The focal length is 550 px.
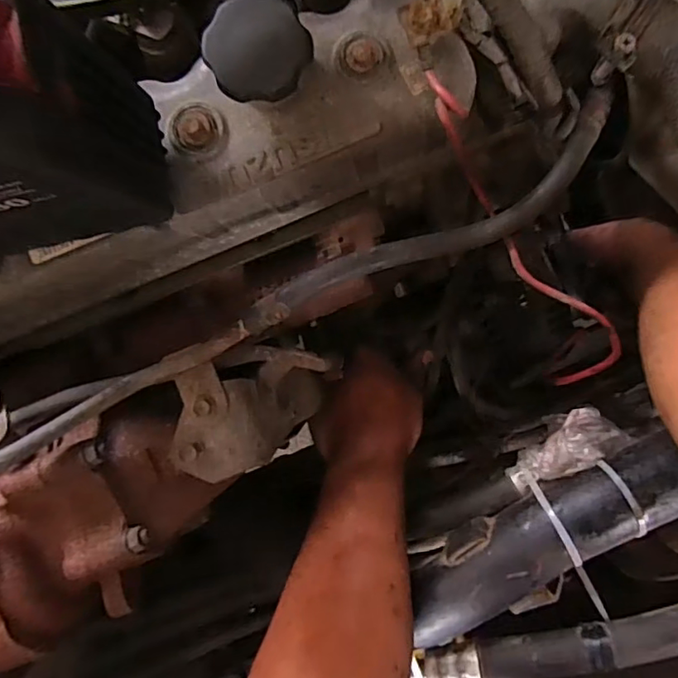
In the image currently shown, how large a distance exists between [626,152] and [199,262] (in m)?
0.390

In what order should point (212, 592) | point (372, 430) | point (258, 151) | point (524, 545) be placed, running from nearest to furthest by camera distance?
point (258, 151) → point (524, 545) → point (372, 430) → point (212, 592)

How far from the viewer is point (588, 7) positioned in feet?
0.945

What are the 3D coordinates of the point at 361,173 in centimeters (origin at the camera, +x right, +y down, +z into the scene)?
(1.5, -10.7, 34.8)

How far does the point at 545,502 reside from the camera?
1.179 ft

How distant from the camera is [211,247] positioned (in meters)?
0.380

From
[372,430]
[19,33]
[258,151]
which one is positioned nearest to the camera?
[19,33]

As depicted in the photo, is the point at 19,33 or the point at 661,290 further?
the point at 661,290

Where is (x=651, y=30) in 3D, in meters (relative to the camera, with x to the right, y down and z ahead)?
(0.171, -0.168, 0.277)

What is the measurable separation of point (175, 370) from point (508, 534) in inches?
9.16

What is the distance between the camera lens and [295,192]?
342 millimetres

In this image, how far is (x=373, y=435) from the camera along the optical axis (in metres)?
0.430

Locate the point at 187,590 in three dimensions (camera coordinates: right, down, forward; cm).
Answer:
(-13.0, 21.7, 51.9)

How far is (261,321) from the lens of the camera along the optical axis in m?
0.326

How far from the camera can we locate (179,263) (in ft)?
1.267

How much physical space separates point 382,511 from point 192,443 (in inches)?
5.40

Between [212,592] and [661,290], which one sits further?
[212,592]

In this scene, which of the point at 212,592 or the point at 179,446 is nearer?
the point at 179,446

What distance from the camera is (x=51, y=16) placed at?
0.207 m

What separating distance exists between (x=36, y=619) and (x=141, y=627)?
6.98 inches

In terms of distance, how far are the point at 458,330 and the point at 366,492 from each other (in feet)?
0.672

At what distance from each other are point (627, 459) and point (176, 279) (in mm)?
326

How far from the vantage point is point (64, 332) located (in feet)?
1.247
